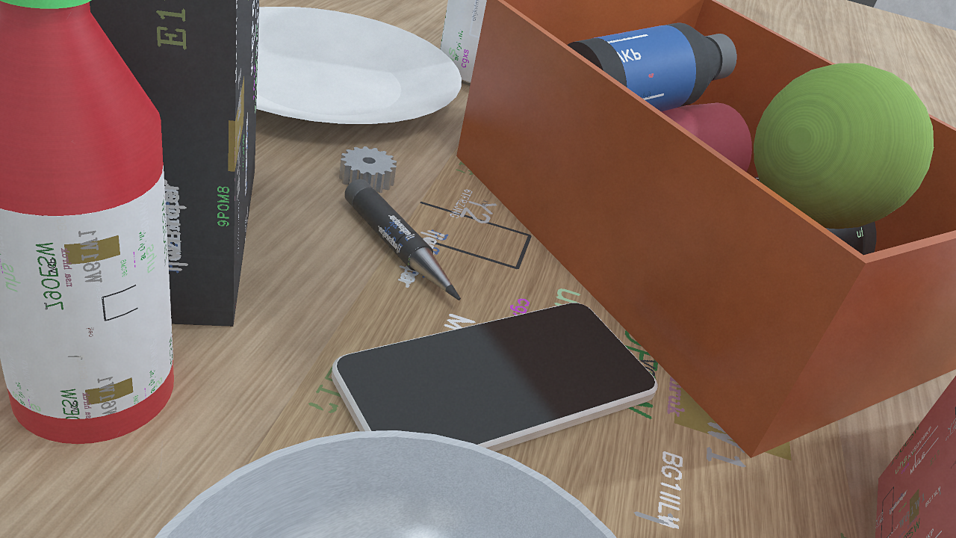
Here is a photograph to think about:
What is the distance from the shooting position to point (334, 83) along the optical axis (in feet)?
2.076

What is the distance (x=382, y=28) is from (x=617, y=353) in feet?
1.368

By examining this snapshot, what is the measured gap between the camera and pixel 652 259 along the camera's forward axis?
16.68 inches

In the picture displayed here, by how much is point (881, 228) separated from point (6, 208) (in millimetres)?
492

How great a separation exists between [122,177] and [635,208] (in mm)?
261

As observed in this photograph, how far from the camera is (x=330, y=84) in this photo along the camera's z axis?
0.629m

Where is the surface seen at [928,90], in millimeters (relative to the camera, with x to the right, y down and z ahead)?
(531, -211, 932)

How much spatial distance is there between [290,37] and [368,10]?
5.44 inches

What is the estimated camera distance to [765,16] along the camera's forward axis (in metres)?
1.060

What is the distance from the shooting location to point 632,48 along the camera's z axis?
481 millimetres

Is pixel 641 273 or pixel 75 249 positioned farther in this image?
pixel 641 273

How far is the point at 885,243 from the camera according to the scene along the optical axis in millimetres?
517

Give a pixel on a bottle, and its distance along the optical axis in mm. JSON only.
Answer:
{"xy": [662, 62], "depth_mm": 487}

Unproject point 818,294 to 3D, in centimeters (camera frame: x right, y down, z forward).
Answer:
(14.6, 1.1, 34.0)

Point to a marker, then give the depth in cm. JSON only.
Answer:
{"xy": [397, 234], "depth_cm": 45.9}

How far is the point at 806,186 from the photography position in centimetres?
38.3

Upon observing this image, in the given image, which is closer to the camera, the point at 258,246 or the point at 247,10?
the point at 247,10

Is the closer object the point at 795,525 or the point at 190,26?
the point at 190,26

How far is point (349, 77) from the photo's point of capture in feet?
2.123
